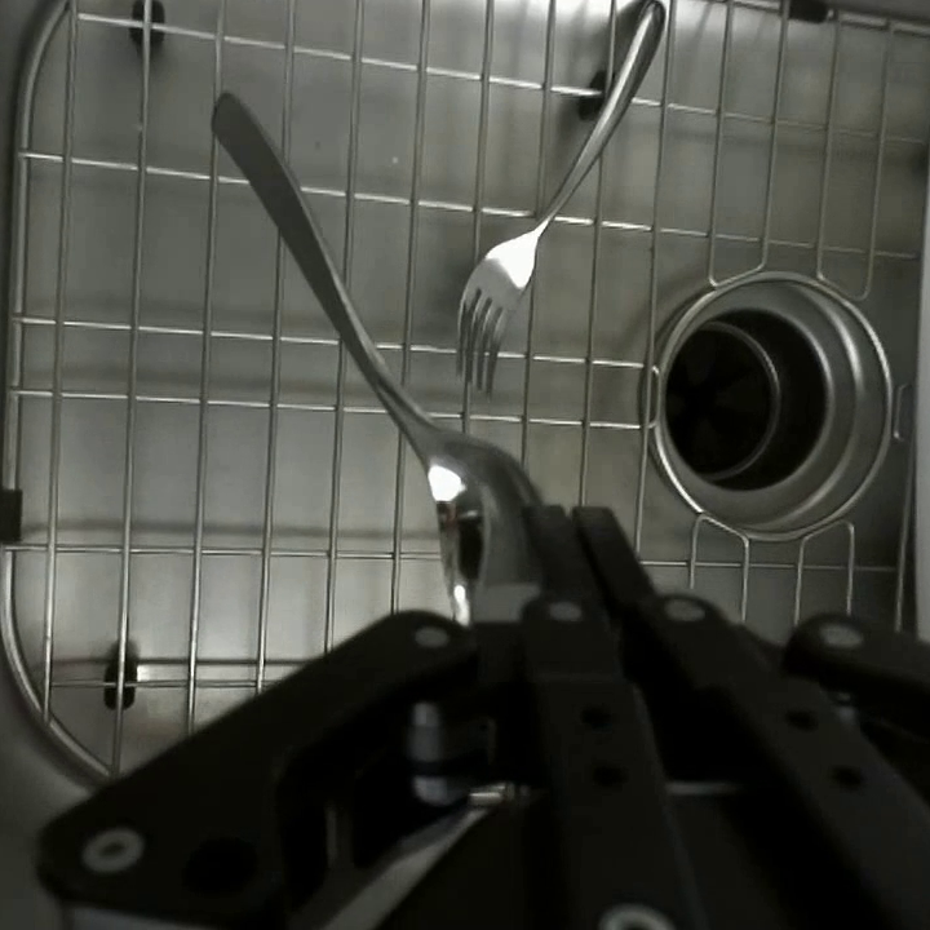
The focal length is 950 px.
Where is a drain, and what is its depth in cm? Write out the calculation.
Location: (766, 385)
Opposite edges: (766, 273), (766, 539)
Size in pixels = 539 - 273 = 266 px
Actual size: about 12.1 cm
Depth = focal length * actual size / size in pixels = 950 * 12.1 / 266 = 43.2 cm
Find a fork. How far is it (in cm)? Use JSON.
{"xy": [503, 275], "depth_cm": 38.1}
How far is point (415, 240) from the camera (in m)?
0.390
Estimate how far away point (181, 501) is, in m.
0.378
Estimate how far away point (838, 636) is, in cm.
11.9
